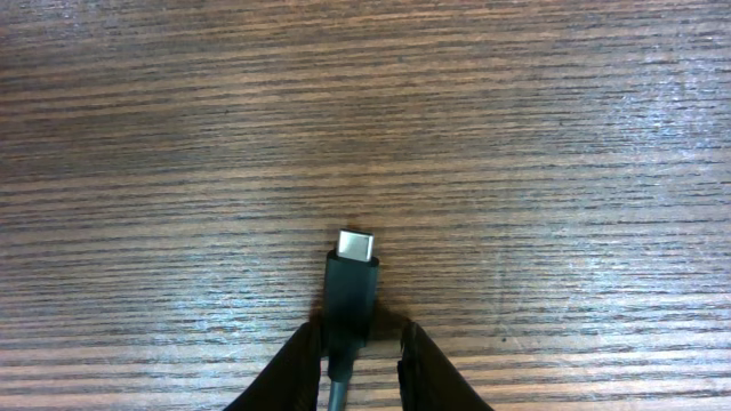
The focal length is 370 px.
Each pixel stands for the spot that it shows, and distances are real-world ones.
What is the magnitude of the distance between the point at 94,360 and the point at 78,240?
0.04m

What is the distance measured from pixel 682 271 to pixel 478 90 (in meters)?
0.07

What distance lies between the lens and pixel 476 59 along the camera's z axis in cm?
7.5

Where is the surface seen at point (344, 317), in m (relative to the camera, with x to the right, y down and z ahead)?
(-0.004, 0.028, 0.091)

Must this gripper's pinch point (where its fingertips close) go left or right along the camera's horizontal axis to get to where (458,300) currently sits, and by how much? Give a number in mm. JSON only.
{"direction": "right", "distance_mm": 24}

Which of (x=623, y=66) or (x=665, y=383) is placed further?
(x=665, y=383)

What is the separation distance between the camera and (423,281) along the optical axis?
90 mm

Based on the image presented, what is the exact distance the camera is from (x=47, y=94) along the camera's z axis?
0.265ft

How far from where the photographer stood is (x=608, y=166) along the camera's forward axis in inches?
3.16

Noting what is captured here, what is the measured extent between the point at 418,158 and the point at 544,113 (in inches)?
1.09

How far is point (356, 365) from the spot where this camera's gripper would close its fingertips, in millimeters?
8

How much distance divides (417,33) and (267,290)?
6.8cm

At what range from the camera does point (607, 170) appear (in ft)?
0.26

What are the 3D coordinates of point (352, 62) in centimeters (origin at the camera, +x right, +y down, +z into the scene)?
(-0.2, -2.9, 7.6)

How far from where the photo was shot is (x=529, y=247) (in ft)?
0.28

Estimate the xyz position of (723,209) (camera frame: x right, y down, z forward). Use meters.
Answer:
(0.081, 0.001, 0.082)

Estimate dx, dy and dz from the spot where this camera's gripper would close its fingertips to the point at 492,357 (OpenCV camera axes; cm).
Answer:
(3.4, 0.5, 0.0)

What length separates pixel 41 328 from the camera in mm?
98

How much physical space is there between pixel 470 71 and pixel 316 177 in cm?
3.9

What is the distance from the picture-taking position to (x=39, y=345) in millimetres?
100

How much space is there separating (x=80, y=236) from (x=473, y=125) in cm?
9.7

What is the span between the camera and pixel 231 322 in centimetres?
9.5
